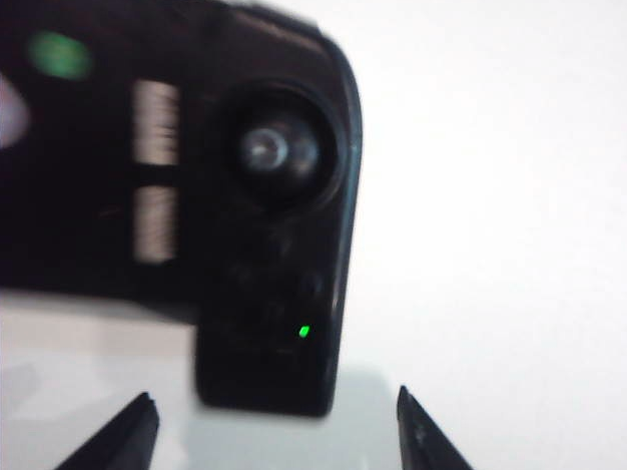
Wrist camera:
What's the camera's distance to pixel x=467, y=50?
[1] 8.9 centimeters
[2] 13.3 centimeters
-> 2
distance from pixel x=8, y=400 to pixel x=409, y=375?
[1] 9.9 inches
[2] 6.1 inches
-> 2
